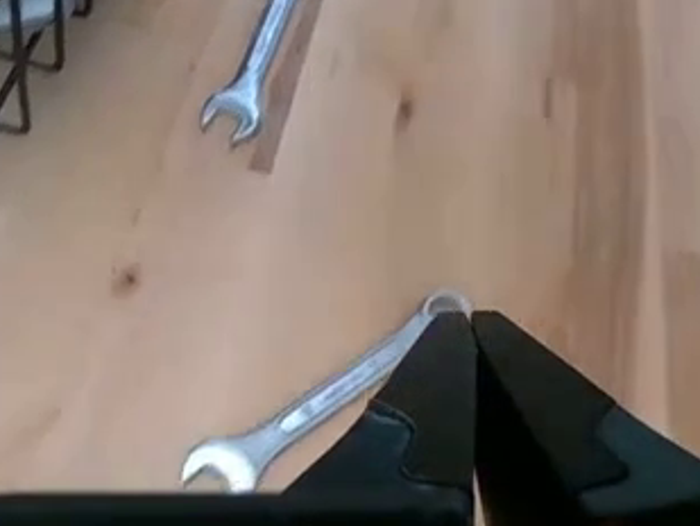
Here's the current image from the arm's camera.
Question: Straight-line distance, the point at (175, 420) to the silver open-ended wrench @ (320, 406) (m)? Return JSON.
Answer: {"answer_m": 0.049}

Question: Guess how far the silver open-ended wrench @ (320, 406) is from the lens. Use m. Return JSON.
Answer: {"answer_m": 0.264}

Question: Which one is farther, camera-wise: the point at (71, 80) or the point at (3, 468)? Return JSON.
Answer: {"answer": "point at (71, 80)"}

Question: How far does the point at (356, 316) lie from the point of view of this shot (m)? Return JSON.
Answer: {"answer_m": 0.284}

Question: In terms of distance to the camera, which is greater: the point at (277, 286) or the point at (379, 82)? Return JSON.
Answer: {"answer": "point at (379, 82)"}

Question: Estimate how far from the lens the point at (248, 134) is. Use m. Return JSON.
Answer: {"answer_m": 0.309}

